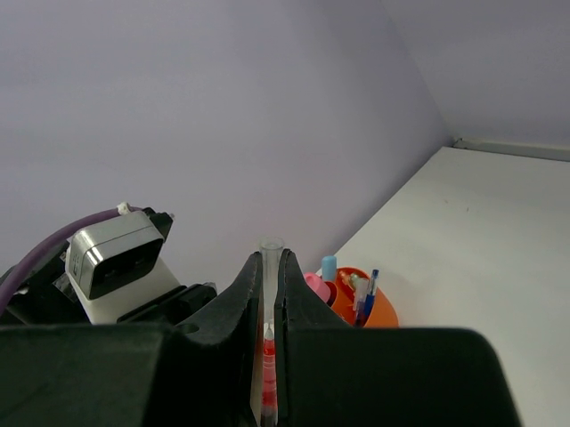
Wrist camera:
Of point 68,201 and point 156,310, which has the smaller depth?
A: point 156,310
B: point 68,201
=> A
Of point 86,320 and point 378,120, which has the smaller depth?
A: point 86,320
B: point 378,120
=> A
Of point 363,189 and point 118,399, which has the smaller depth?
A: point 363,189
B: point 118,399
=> B
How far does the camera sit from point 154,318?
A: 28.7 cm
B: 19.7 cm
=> B
